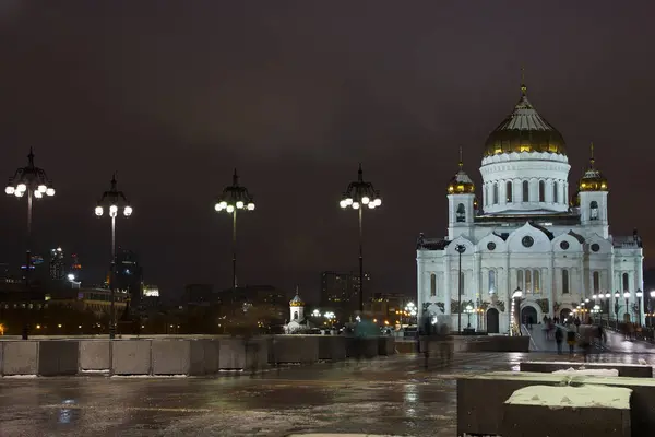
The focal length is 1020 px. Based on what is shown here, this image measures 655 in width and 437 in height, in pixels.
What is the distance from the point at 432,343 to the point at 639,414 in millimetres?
29686

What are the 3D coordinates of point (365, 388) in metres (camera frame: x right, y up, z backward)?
(0.81, -3.64, -21.94)

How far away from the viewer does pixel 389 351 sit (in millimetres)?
42312

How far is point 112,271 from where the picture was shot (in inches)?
1572

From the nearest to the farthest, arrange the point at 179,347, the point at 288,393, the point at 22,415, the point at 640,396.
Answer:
the point at 640,396, the point at 22,415, the point at 288,393, the point at 179,347

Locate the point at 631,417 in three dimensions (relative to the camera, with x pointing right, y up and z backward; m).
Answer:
(2.68, -1.76, -9.02)

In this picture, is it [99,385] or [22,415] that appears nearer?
[22,415]

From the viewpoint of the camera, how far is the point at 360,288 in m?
38.7

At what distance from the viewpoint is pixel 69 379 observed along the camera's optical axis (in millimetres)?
25141

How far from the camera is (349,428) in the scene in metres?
14.4

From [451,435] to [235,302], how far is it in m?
26.8

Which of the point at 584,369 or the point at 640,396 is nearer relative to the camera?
the point at 640,396

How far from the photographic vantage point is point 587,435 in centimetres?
768

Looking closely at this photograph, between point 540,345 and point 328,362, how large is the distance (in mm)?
30991

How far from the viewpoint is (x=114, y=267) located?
40.8 metres

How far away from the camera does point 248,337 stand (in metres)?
28.2

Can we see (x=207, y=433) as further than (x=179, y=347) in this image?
No

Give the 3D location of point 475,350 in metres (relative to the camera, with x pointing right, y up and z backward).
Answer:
(7.15, -6.36, -49.47)

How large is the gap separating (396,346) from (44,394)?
106 feet

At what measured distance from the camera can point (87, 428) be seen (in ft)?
47.8

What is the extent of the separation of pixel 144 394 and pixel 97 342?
7.23 metres

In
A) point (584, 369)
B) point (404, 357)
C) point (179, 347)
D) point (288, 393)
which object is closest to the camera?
point (584, 369)

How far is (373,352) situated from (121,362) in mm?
14982
